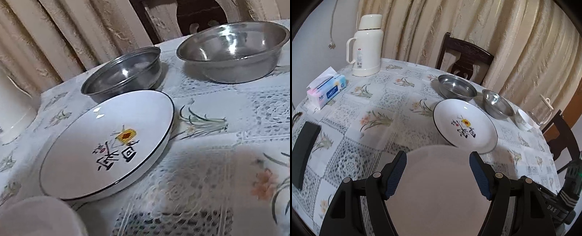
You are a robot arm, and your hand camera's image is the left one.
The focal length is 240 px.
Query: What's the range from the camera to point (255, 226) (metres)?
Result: I'd estimate 0.147 metres.
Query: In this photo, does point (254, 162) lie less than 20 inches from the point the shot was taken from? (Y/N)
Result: Y
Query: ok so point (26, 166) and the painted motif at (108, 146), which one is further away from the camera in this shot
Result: Farther: point (26, 166)
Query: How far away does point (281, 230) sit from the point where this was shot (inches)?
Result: About 5.3 inches from the camera.
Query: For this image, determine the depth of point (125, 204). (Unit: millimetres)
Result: Its depth is about 217 millimetres.
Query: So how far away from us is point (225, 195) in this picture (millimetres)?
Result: About 181 millimetres.
